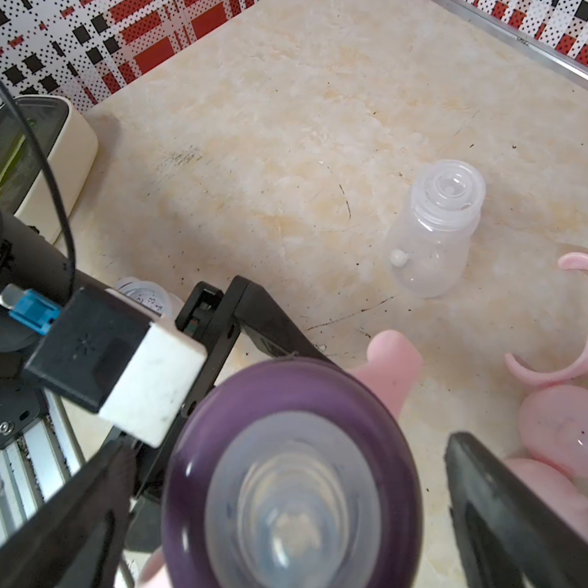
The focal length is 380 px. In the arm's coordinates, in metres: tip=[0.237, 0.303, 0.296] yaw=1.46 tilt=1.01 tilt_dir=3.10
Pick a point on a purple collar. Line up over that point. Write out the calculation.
Purple collar: at (295, 382)
Going straight down, the gripper lands at: (286, 470)
Gap right in the picture ≈ 0.003 m
Gap up in the picture ≈ 0.018 m
Picture right, in the arm's axes = (cos(yaw), sin(yaw)) = (cos(1.46), sin(1.46)) = (0.111, 0.994)
Picture up, in the arm's axes = (-sin(yaw), cos(yaw)) = (-0.994, 0.111)
Move = gap right × picture right + gap up × picture up = 0.003 × (0.111, 0.994) + 0.018 × (-0.994, 0.111) = (-0.018, 0.005) m
Goal = tip + move = (0.237, 0.303) + (-0.018, 0.005) = (0.219, 0.308) m
Distance to move = √((-0.018)² + 0.005²) = 0.019 m
Lined up already (within 0.02 m)? 0.019 < 0.02, so yes
